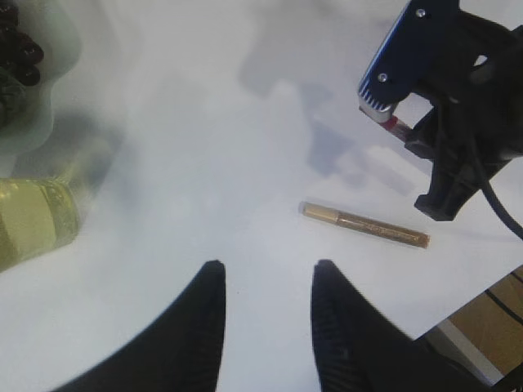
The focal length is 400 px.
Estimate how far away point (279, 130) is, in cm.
38.6
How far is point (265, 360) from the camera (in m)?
0.382
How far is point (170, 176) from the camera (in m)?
0.371
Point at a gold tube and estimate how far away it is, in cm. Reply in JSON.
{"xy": [400, 234], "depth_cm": 39.0}
